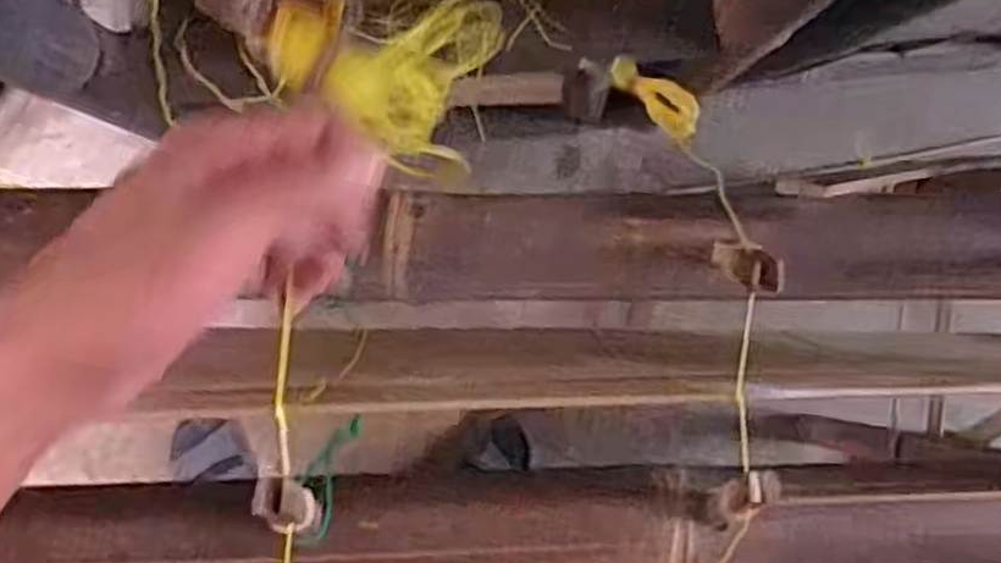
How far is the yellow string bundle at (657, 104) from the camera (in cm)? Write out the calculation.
Edge pixels: (615, 58), (696, 132)
Actual span ≈ 6.8 cm
Apparent span = √((696 - 615)² + (132 - 58)²) = 110 px
Focal length ≈ 870 px
Distance from the camera = focal length × actual span / apparent span = 870 × 6.8 / 110 = 53.8 cm
